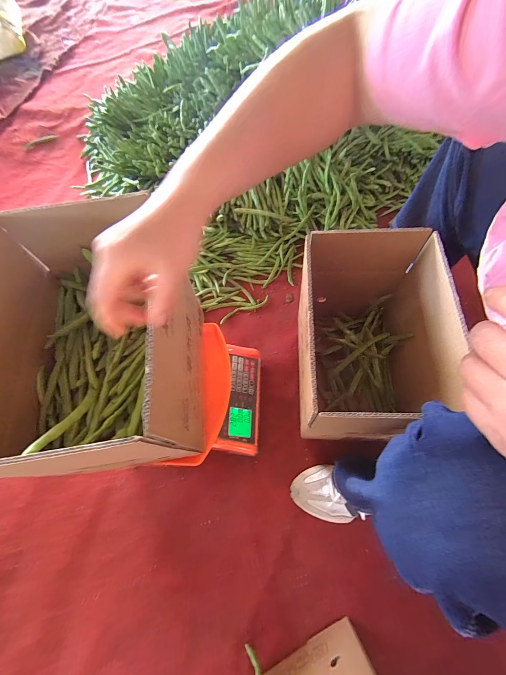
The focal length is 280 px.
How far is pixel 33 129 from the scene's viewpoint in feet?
4.177

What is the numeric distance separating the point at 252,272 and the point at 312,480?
1.817ft

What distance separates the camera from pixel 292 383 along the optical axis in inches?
26.18

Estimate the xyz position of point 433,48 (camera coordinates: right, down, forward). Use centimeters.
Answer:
(12.0, -19.0, 18.6)

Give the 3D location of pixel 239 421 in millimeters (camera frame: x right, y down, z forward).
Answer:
(-27, 182, 587)

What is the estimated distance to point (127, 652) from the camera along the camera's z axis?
476 millimetres

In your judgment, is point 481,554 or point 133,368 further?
point 133,368

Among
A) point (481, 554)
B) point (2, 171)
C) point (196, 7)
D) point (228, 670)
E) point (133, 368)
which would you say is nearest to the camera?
point (481, 554)

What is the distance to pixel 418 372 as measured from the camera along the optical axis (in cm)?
48.4

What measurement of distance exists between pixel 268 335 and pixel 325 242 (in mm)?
309

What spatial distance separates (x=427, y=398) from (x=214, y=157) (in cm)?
45.7

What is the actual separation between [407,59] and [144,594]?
2.646 feet

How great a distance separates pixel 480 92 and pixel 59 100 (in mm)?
1835

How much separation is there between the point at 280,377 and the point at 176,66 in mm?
1055

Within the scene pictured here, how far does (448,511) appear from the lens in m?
0.157

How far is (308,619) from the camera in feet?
1.552

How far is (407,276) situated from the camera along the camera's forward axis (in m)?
0.537

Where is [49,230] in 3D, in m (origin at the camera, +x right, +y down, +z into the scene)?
(-0.270, -0.141, 0.378)

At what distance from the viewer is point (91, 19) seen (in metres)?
1.822

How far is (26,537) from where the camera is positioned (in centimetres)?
55.9

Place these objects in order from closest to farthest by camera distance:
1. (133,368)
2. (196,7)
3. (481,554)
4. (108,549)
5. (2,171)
(481,554) < (133,368) < (108,549) < (2,171) < (196,7)

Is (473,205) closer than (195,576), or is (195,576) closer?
(473,205)

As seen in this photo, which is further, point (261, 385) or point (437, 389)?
point (261, 385)
